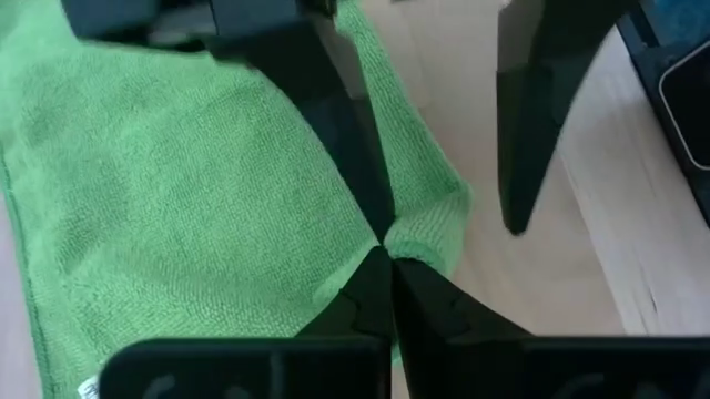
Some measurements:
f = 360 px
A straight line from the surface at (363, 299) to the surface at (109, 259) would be 148 millimeters long.
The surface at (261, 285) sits 156 millimeters from the camera.
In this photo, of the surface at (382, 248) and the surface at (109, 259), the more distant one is the surface at (109, 259).
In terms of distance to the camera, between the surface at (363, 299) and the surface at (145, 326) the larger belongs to the surface at (145, 326).
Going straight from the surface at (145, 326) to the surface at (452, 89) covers 173 millimeters.
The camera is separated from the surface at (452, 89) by 166 millimeters.
